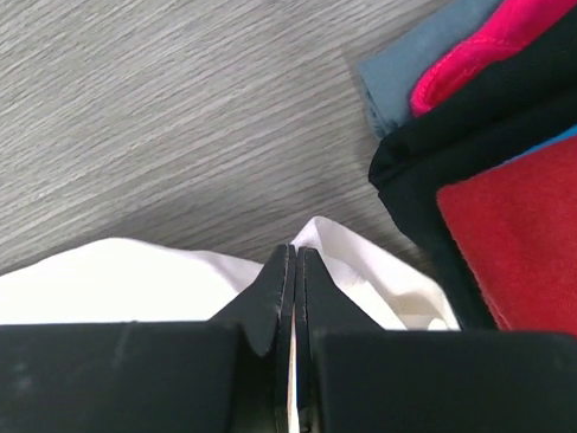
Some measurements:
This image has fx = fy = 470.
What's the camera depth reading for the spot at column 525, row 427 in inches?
1.2
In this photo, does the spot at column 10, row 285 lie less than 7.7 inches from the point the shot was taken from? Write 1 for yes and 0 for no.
0
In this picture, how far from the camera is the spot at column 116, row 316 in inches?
9.2
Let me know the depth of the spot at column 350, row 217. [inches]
7.8
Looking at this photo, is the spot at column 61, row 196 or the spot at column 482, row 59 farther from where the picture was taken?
spot at column 61, row 196
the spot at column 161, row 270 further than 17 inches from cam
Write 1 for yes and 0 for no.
0
